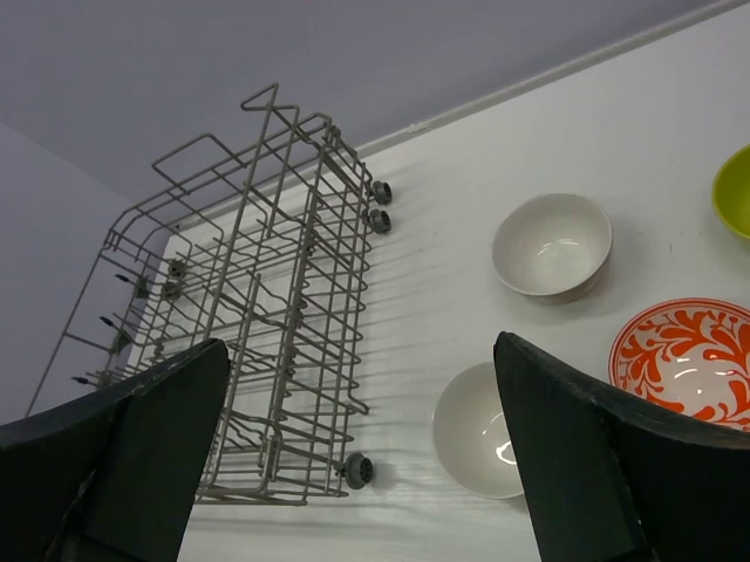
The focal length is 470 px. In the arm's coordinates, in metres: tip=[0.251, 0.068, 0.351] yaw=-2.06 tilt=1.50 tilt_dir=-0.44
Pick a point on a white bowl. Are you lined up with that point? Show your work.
White bowl: at (470, 430)
Going straight down, the gripper lands at: (591, 502)
Offset right in the image ≈ -0.088 m
Offset up in the image ≈ 0.070 m
Image right, in the arm's axes = (cos(yaw), sin(yaw)) = (cos(-2.06), sin(-2.06)) = (-0.470, -0.883)
Image up, in the arm's axes = (-sin(yaw), cos(yaw)) = (0.883, -0.470)
Move = offset right × image right + offset up × image up = -0.088 × (-0.470, -0.883) + 0.070 × (0.883, -0.470) = (0.103, 0.045) m
New position = tip + move = (0.251, 0.068) + (0.103, 0.045) = (0.354, 0.113) m
Length of the move = √(0.103² + 0.045²) = 0.112 m
Lined up (within 0.02 m)? 0.112 ≥ 0.02, so no
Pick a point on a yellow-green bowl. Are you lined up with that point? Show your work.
Yellow-green bowl: at (733, 178)
Going straight down, the gripper lands at: (591, 502)
Offset right in the image ≈ 0.187 m
Offset up in the image ≈ 0.229 m
Image right, in the arm's axes = (cos(yaw), sin(yaw)) = (cos(-2.06), sin(-2.06)) = (-0.470, -0.883)
Image up, in the arm's axes = (-sin(yaw), cos(yaw)) = (0.883, -0.470)
Move = offset right × image right + offset up × image up = 0.187 × (-0.470, -0.883) + 0.229 × (0.883, -0.470) = (0.114, -0.273) m
New position = tip + move = (0.251, 0.068) + (0.114, -0.273) = (0.365, -0.205) m
Length of the move = √(0.114² + (-0.273)²) = 0.296 m
Lined up (within 0.02 m)? 0.296 ≥ 0.02, so no
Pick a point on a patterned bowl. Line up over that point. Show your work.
Patterned bowl: at (677, 356)
Going straight down, the gripper lands at: (591, 502)
Offset right in the image ≈ 0.098 m
Offset up in the image ≈ 0.096 m
Image right, in the arm's axes = (cos(yaw), sin(yaw)) = (cos(-2.06), sin(-2.06)) = (-0.470, -0.883)
Image up, in the arm's axes = (-sin(yaw), cos(yaw)) = (0.883, -0.470)
Move = offset right × image right + offset up × image up = 0.098 × (-0.470, -0.883) + 0.096 × (0.883, -0.470) = (0.039, -0.132) m
New position = tip + move = (0.251, 0.068) + (0.039, -0.132) = (0.290, -0.064) m
Length of the move = √(0.039² + (-0.132)²) = 0.138 m
Already lined up (within 0.02 m)? 0.138 ≥ 0.02, so no
